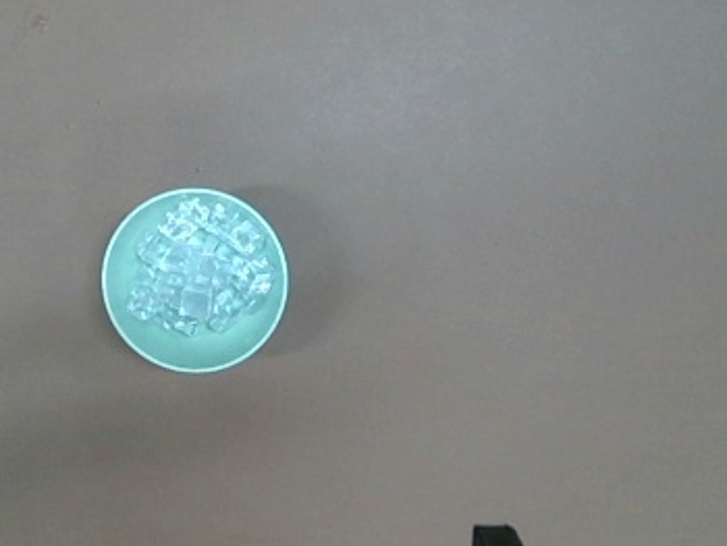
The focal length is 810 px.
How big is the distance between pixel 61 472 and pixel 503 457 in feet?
1.168

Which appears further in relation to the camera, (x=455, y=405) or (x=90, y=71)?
(x=455, y=405)

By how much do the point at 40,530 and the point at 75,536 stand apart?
29 millimetres

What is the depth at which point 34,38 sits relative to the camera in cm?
59.0

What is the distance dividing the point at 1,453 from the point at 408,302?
1.143 ft

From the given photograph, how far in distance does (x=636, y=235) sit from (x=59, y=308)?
1.499 ft

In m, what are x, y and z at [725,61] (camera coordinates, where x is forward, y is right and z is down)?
(0.638, 0.277, -0.163)

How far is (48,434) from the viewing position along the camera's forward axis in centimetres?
62.7

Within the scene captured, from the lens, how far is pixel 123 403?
24.78 inches

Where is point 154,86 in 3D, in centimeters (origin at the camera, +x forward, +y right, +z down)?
(60.2, -16.1, -14.4)

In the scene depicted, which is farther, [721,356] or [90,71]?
[721,356]

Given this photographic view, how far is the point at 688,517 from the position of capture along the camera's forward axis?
681mm

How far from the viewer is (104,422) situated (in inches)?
24.80

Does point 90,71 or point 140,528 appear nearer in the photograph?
point 90,71

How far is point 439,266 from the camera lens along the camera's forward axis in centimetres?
63.8

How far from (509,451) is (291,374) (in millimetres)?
186

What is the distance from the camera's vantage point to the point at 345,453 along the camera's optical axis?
0.650 metres

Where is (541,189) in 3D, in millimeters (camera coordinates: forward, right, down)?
(637, 136, -65)

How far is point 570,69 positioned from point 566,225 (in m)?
0.120

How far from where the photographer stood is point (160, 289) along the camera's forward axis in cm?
59.5

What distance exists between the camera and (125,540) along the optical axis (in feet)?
2.110
